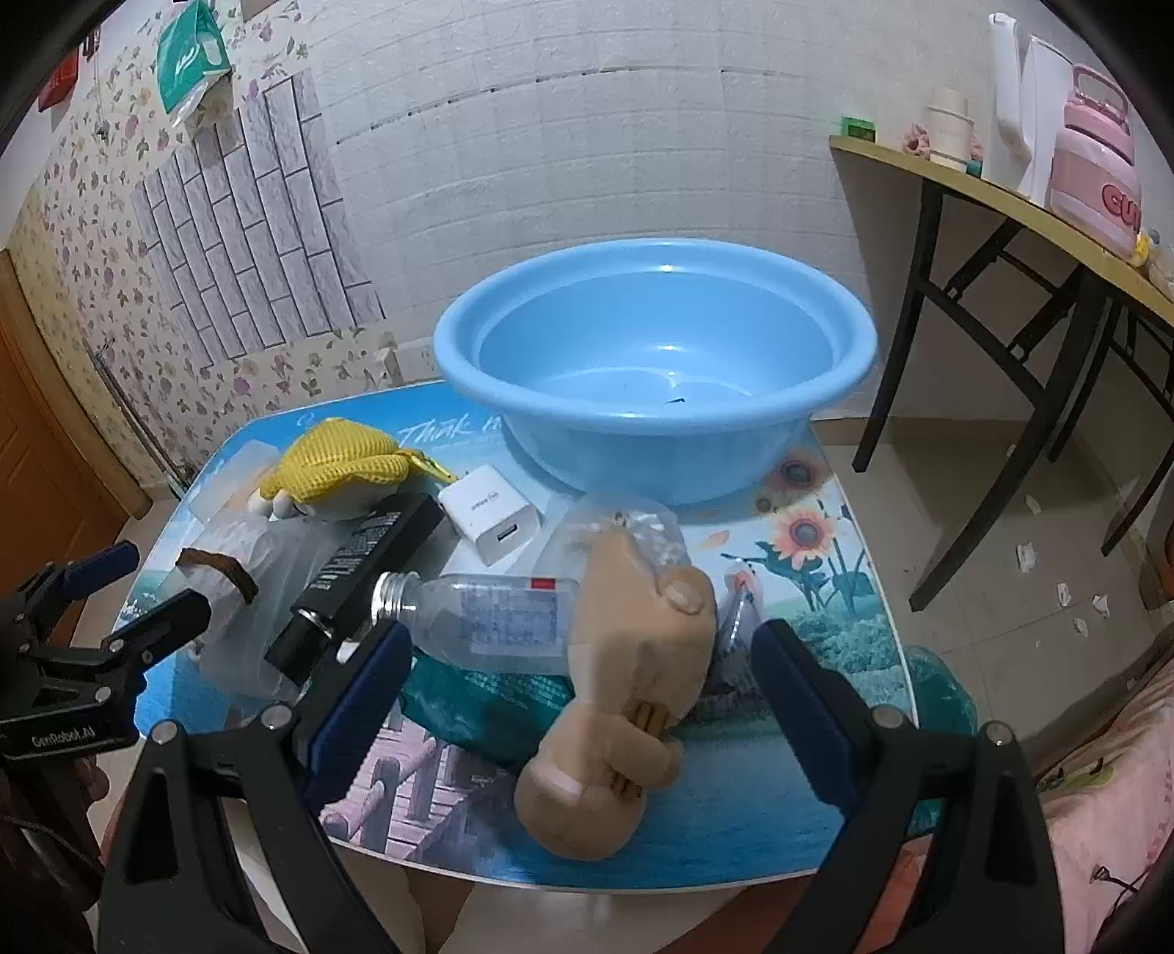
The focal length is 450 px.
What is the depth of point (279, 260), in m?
0.699
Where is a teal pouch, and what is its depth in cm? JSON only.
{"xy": [478, 705], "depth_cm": 16.2}
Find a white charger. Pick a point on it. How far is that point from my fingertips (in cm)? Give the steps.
Where the fingertips would meet: at (585, 618), depth ≈ 12.9 cm
White charger: at (489, 514), depth ≈ 22.7 cm
Forward = object depth - fingertip depth = 22.7 - 12.9 = 9.8 cm
Right of the fingertips ≈ -4.9 cm
Down from the fingertips ≈ -2.6 cm
Total distance = sqrt(forward^2 + right^2 + down^2) = sqrt(9.8^2 + (-4.9)^2 + (-2.6)^2) = 11.3 cm
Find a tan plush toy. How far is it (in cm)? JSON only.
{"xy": [624, 705], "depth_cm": 12.5}
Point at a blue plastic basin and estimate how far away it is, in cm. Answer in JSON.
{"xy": [654, 368], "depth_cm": 34.4}
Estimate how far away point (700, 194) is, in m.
0.628
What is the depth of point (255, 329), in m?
0.817
